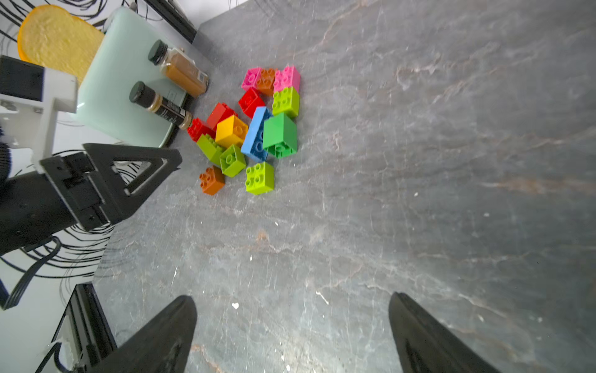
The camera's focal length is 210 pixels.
The pink brick at 288,75 and the lime square brick at 259,184, which one is more close to the robot fingers? Answer in a sentence. -> Closer one's the lime square brick.
